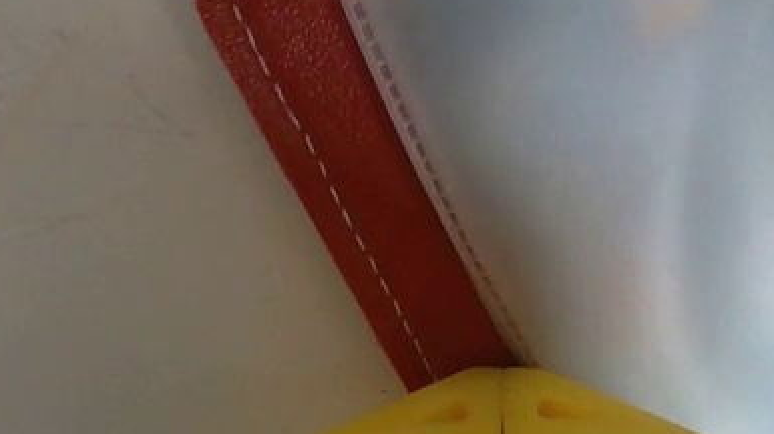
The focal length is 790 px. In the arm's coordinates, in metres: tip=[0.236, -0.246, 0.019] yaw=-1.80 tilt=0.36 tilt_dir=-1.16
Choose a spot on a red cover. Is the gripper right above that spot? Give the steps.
Red cover: pixel (270, 5)
Going straight down, the gripper lands at: (499, 399)
Offset right in the image ≈ -0.023 m
Offset up in the image ≈ 0.049 m
Image right, in the arm's axes = (cos(yaw), sin(yaw)) = (cos(-1.80), sin(-1.80)) = (-0.227, -0.974)
Image up, in the arm's axes = (-sin(yaw), cos(yaw)) = (0.974, -0.227)
Move = offset right × image right + offset up × image up = -0.023 × (-0.227, -0.974) + 0.049 × (0.974, -0.227) = (0.053, 0.011) m
Goal = tip + move = (0.236, -0.246) + (0.053, 0.011) = (0.289, -0.235) m
Length of the move = √(0.053² + 0.011²) = 0.054 m
Lined up (within 0.02 m)? 0.054 ≥ 0.02, so no
